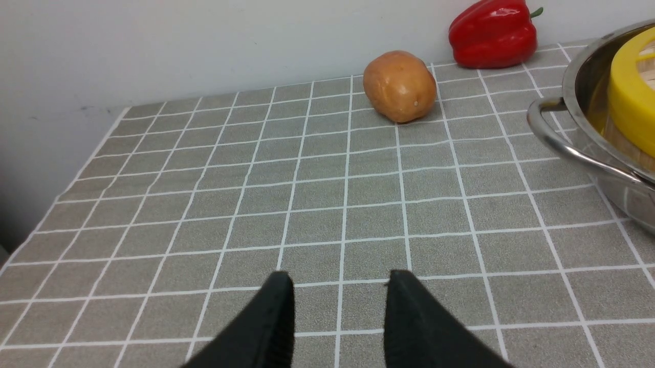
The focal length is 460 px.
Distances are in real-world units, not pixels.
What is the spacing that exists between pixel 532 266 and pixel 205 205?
0.838 feet

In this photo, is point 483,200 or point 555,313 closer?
point 555,313

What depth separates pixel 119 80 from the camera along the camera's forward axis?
0.551 metres

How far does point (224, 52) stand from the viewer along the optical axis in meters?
0.528

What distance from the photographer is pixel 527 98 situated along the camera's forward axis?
1.445ft

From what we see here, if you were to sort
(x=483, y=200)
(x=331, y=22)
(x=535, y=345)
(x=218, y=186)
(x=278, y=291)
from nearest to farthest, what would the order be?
(x=278, y=291) < (x=535, y=345) < (x=483, y=200) < (x=218, y=186) < (x=331, y=22)

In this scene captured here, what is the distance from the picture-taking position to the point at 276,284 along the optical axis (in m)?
0.104

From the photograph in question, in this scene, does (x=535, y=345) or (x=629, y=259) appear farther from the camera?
(x=629, y=259)

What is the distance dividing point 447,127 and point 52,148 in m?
0.508

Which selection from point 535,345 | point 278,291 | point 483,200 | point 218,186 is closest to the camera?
point 278,291

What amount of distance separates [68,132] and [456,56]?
1.595ft

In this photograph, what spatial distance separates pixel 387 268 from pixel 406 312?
8.49 inches

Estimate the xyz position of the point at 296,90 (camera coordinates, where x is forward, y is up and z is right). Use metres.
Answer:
(0.534, 0.115, -0.038)

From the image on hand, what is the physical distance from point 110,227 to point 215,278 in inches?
4.89

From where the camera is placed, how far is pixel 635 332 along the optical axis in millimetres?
244

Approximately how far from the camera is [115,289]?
0.332 metres

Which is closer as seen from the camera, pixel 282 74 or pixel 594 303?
pixel 594 303

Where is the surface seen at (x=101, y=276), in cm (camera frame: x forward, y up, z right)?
(34.5, -6.5, -16.9)

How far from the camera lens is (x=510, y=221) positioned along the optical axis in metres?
0.322

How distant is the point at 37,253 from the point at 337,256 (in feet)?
0.817

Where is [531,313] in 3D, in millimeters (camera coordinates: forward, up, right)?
(264, -70, 115)

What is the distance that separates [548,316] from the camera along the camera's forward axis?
260 millimetres

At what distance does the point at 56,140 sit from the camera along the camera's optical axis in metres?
0.605
